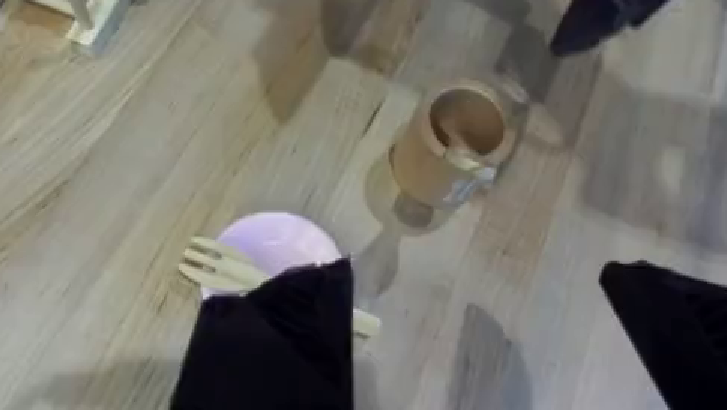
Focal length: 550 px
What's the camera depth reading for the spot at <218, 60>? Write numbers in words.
Thirty-six centimetres.

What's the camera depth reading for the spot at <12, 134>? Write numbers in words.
Thirty-one centimetres.

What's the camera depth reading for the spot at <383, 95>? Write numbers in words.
Thirty-seven centimetres.

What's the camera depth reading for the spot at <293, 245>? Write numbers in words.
Thirty-two centimetres.

